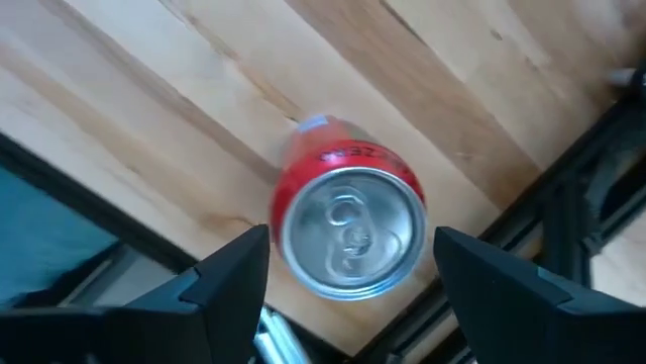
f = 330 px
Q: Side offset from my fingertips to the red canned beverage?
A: Left: 0.3 cm
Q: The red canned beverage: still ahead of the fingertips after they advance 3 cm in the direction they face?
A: No
